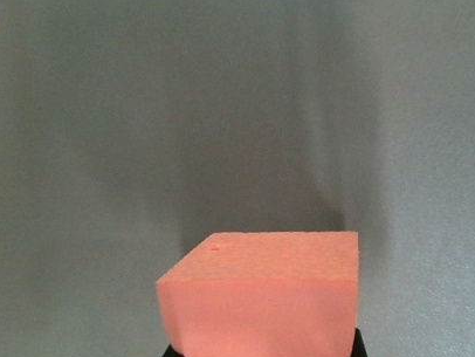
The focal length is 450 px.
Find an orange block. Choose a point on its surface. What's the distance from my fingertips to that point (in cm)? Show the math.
Where the fingertips would meet: at (268, 350), depth ≈ 16.4 cm
Orange block: at (257, 306), depth ≈ 12.9 cm
Forward = object depth - fingertip depth = 12.9 - 16.4 = -3.5 cm
Right of the fingertips ≈ -0.1 cm
Down from the fingertips ≈ -2.5 cm
Total distance = √(forward² + right² + down²) = √((-3.5)² + (-0.1)² + (-2.5)²) = 4.3 cm
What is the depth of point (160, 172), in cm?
21.4
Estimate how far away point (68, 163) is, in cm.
22.0
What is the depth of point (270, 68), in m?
0.205
